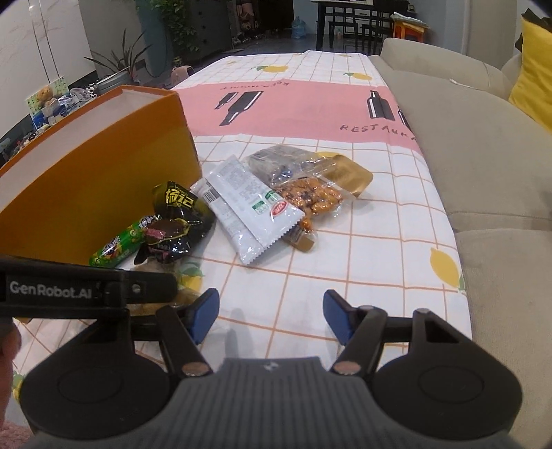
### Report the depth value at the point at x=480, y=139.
approx. 342 millimetres

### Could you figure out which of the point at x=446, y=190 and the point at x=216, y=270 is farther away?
the point at x=446, y=190

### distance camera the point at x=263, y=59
approx. 740 millimetres

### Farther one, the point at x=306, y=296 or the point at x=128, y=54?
the point at x=128, y=54

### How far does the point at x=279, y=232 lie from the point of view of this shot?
approx. 209 millimetres

